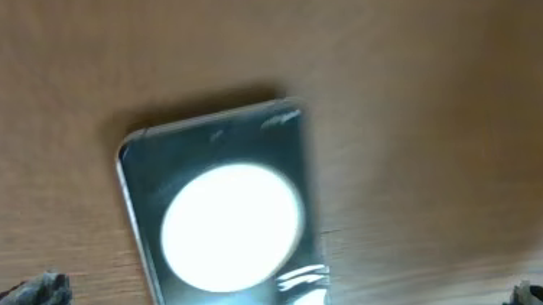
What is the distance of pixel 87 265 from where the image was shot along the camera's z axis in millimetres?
175

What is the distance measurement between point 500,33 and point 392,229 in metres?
0.101

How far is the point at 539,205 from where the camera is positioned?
247 millimetres

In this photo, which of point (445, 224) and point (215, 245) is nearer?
point (215, 245)

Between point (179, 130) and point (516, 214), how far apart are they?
0.185 meters

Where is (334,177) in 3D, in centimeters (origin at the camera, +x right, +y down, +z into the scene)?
(2.7, 1.0, 19.8)

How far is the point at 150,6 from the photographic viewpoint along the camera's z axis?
0.153 meters

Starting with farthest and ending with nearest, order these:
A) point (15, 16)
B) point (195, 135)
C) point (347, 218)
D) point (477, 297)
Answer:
1. point (477, 297)
2. point (347, 218)
3. point (195, 135)
4. point (15, 16)

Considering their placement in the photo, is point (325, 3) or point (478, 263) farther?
point (478, 263)

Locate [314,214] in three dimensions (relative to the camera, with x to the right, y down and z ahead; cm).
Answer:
(1.8, 2.6, 19.6)

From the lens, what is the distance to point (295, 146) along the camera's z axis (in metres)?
0.181

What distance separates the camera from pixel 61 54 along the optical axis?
150mm

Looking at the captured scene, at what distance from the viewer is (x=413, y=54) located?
0.628 ft

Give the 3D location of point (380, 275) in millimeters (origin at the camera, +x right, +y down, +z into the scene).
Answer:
(53, 59, 225)

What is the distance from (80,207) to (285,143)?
7.6cm

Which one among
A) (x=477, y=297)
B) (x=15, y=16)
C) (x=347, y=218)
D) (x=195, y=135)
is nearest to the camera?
(x=15, y=16)

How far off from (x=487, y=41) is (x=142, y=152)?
0.502 ft

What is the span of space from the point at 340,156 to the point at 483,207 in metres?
0.091

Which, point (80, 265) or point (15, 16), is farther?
point (80, 265)

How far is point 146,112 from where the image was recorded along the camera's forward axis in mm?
164

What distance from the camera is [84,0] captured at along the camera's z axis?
0.147 metres

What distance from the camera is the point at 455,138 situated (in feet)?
0.698

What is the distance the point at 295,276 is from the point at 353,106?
0.077 metres
